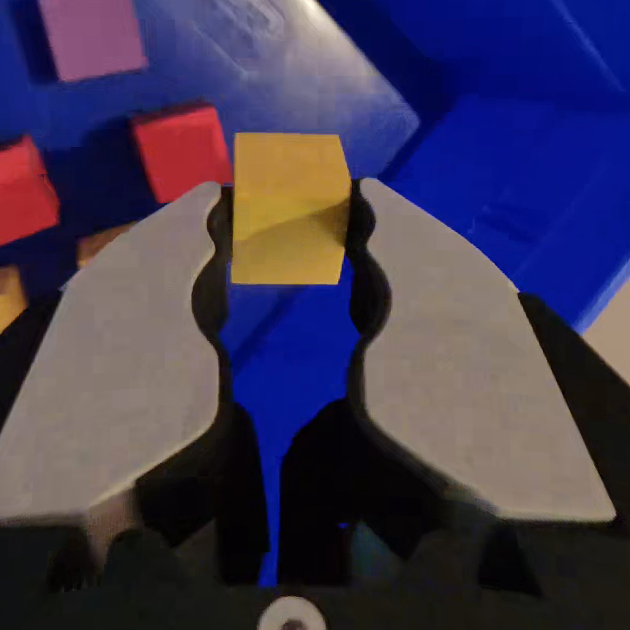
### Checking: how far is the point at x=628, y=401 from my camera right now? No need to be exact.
That's 0.08 m.

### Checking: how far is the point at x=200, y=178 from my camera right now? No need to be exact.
That's 0.18 m.

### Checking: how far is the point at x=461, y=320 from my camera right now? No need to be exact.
That's 0.09 m.

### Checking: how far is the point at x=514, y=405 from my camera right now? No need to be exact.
That's 0.08 m.

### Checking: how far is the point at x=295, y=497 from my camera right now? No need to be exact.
That's 0.19 m.

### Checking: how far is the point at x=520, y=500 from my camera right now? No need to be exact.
That's 0.07 m.

